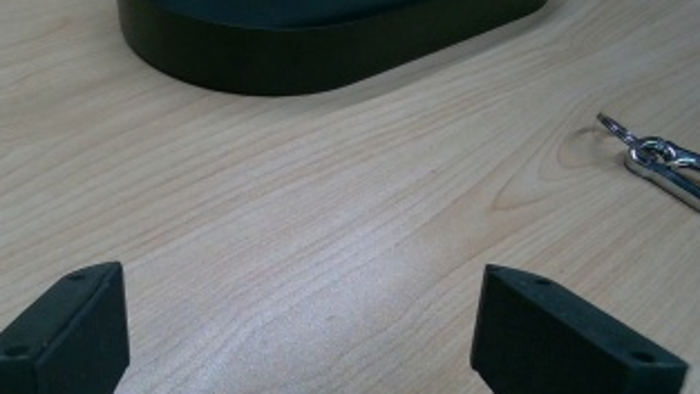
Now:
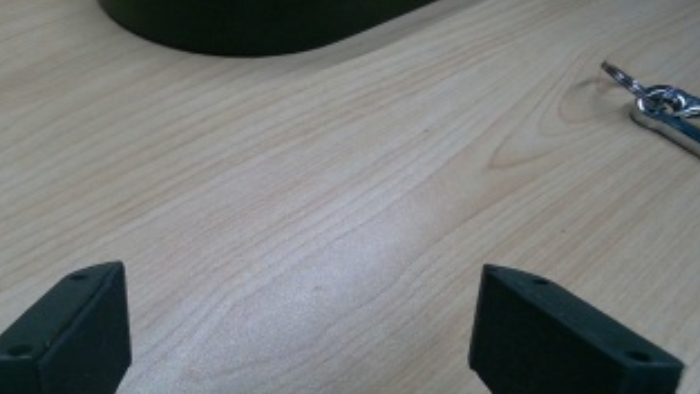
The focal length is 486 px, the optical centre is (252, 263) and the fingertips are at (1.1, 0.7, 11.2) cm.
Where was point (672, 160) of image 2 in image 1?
[663, 207]
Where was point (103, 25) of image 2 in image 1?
[130, 61]
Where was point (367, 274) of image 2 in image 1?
[378, 306]
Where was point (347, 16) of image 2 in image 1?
[360, 60]
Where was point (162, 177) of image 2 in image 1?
[185, 208]
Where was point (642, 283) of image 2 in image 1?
[636, 322]
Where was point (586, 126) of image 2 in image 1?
[583, 172]
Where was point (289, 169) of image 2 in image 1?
[305, 203]
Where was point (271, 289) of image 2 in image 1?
[288, 318]
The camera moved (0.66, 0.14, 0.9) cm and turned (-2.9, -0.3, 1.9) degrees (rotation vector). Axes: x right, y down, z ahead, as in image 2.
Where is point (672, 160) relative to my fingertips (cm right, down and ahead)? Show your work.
Same point in image 1: (663, 207)
Lens distortion: small
Without the rotation = (663, 207) rotated by (2.9, 0.3, -1.9) degrees = (668, 168)
Parallax in y = 168 − 160 = 8 px, too small to triangulate
Depth by eye ≈ 17.5 cm
Right of the camera ≈ 15.3 cm
Down from the camera ≈ -3.8 cm
From the fingertips = (right, down, depth) − fingertips = (15.3, -3.8, 17.5) − (1.1, 0.7, 11.2) = (14.2, -4.5, 6.3) cm
Would the fingertips close on that exact spot? no
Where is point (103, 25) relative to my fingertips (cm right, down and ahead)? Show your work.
Same point in image 1: (130, 61)
Lens distortion: small
Without the rotation = (130, 61) rotated by (2.9, 0.3, -1.9) degrees = (123, 36)
Parallax in x = 123 − 103 = 20 px
Pixels from centre = 123 − 252 = -129 px
Depth = (focal length × move right − pixels from centre × move ahead) ÷ parallax = (486 × 0.66 − (-129) × 0.9) ÷ 20 = (320.76 − (-116.1)) ÷ 20 = 436.86 ÷ 20 = 21.8 cm
Right of the camera = (x − centre x) × depth ÷ focal length = (103 − 252) × 21.8 ÷ 486 = -6.7 cm
Down from the camera = (y − centre y) × depth ÷ focal length = (25 − 263) × 21.8 ÷ 486 = -10.7 cm
From the fingertips = (right, down, depth) − fingertips = (-6.7, -10.7, 21.8) − (1.1, 0.7, 11.2) = (-7.8, -11.4, 10.6) cm
Would the fingertips close on that exact spot? no
